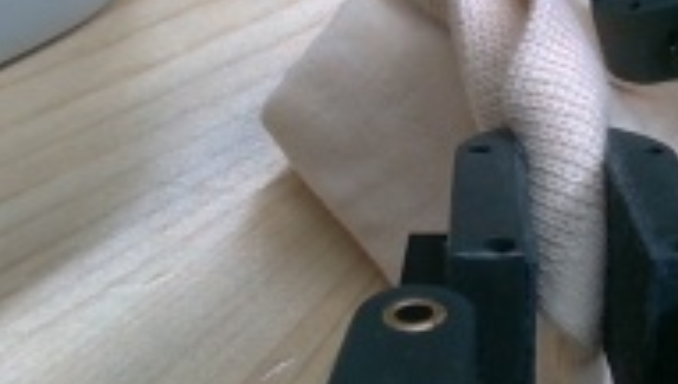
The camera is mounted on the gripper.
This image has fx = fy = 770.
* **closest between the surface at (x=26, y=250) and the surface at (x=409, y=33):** The surface at (x=409, y=33)
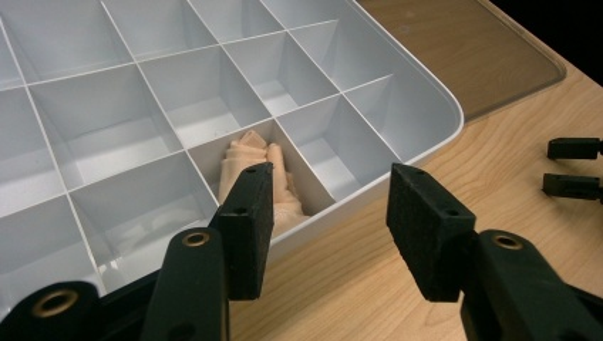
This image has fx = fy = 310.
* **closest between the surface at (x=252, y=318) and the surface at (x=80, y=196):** The surface at (x=80, y=196)
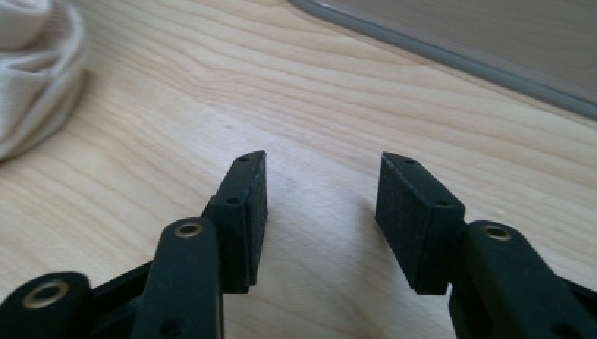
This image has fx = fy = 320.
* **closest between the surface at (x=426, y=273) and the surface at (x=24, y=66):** The surface at (x=426, y=273)
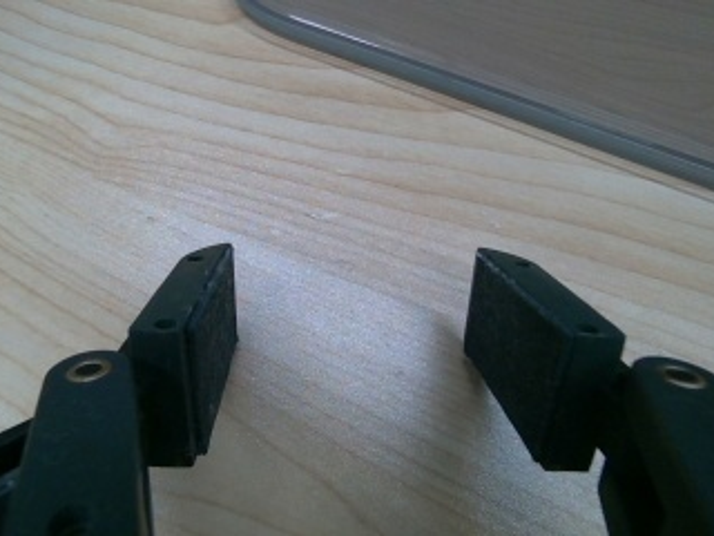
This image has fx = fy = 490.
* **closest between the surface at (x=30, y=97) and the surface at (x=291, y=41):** The surface at (x=30, y=97)
